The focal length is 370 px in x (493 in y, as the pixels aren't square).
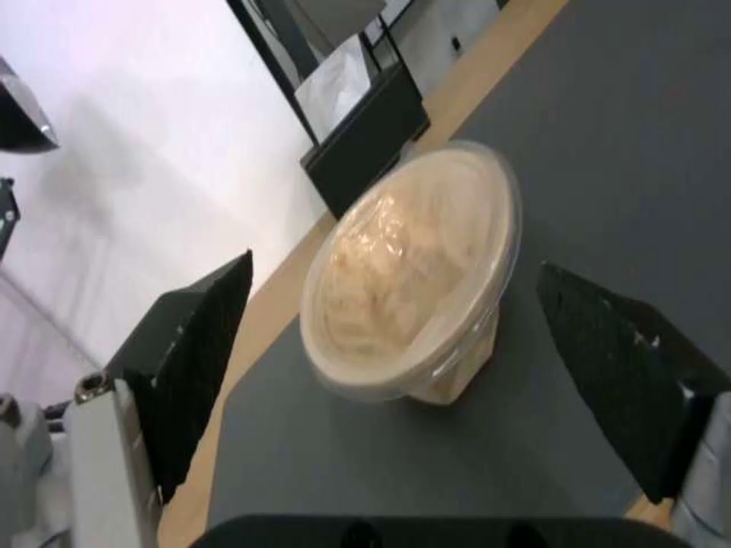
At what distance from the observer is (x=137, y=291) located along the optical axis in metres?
0.693

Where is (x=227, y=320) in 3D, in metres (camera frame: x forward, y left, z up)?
(0.107, 0.040, -0.009)

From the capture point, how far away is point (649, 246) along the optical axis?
0.659 feet

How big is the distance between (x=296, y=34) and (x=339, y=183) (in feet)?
1.218

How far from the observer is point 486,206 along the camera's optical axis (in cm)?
21.2

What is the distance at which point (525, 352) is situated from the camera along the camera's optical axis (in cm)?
21.5

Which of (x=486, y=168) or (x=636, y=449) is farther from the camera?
(x=486, y=168)

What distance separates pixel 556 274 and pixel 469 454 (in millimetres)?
114

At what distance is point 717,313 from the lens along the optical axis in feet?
0.525

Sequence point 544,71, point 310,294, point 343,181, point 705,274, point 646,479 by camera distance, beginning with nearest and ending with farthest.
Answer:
point 646,479
point 705,274
point 310,294
point 544,71
point 343,181

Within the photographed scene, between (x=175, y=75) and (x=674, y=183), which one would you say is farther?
(x=175, y=75)

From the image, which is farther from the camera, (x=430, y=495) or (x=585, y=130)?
(x=585, y=130)

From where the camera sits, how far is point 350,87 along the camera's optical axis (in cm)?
61.4

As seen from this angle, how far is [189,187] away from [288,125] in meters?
0.204

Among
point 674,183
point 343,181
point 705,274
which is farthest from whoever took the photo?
point 343,181

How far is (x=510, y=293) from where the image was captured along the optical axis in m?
0.251

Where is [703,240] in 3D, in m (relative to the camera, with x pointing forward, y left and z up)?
(0.183, -0.169, 0.014)

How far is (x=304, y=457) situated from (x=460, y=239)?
0.178m

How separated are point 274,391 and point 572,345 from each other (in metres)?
0.346

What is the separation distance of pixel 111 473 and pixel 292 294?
506mm

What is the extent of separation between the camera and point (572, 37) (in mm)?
423

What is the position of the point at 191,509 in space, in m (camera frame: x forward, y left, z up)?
(0.373, 0.176, -0.177)

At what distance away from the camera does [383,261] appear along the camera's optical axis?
317mm
